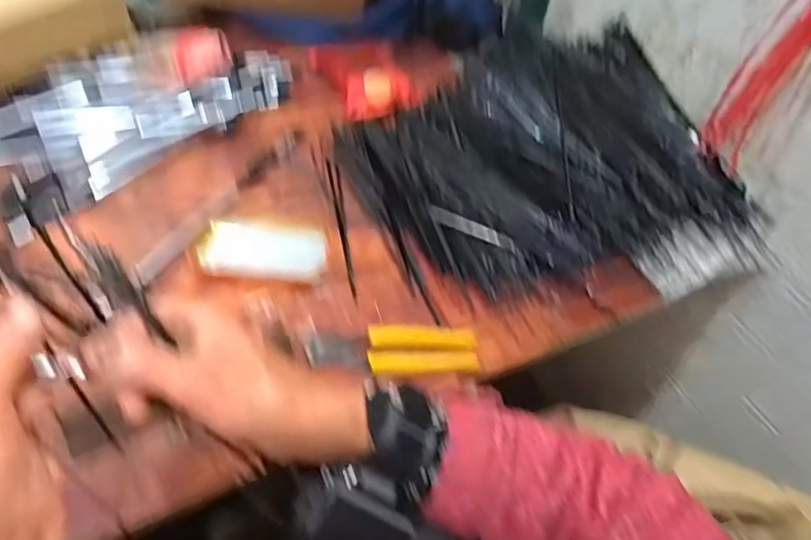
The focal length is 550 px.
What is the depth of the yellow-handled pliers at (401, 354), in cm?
53.4
